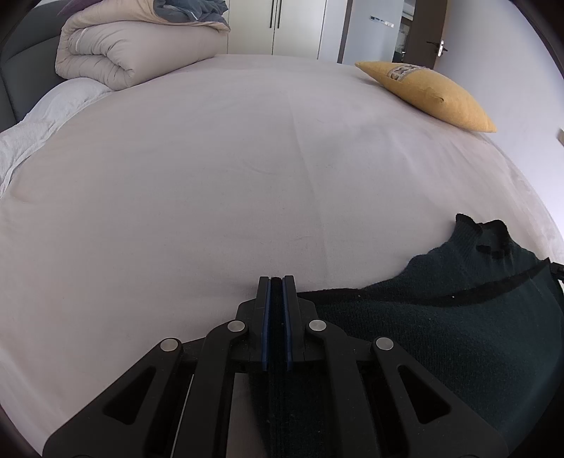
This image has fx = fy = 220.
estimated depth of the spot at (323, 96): 40 centimetres
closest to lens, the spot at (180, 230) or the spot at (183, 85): The spot at (180, 230)
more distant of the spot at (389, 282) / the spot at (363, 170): The spot at (363, 170)
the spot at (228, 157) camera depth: 22 centimetres
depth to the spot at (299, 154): 24 centimetres
